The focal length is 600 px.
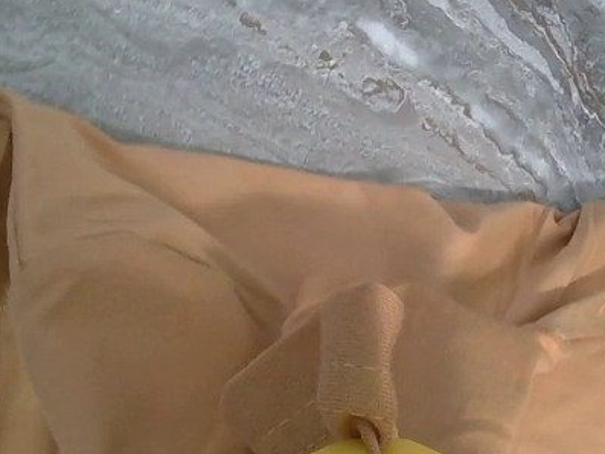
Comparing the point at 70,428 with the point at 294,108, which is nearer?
the point at 70,428

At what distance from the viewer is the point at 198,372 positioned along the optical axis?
0.20 meters

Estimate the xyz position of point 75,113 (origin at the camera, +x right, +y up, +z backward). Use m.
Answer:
(-0.080, 0.040, -0.224)

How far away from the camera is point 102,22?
9.21 inches

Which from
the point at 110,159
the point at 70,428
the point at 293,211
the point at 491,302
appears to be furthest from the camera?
the point at 491,302

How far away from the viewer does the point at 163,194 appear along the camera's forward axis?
0.22 meters

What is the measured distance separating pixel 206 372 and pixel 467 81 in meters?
0.18

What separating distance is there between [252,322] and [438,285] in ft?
0.28

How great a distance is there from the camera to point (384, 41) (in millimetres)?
273

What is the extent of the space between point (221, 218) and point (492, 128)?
141 mm

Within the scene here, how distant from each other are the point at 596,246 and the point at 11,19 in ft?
0.86

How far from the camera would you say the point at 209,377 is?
20.2 centimetres

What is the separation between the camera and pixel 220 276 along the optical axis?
216mm

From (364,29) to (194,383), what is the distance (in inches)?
6.68

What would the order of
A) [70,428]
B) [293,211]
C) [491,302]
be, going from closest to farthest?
[70,428] < [293,211] < [491,302]

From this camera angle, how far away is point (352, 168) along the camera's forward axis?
255mm

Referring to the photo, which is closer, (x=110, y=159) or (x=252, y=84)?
(x=110, y=159)

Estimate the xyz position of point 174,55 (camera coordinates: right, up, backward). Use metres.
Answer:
(-0.049, 0.066, -0.240)

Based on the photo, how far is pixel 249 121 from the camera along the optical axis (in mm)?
244

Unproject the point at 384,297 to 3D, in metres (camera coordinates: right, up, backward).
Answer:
(0.015, -0.013, -0.108)

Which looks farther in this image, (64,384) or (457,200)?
(457,200)

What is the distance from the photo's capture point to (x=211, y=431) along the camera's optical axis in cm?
19.6

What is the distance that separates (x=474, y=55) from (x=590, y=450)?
0.645 feet
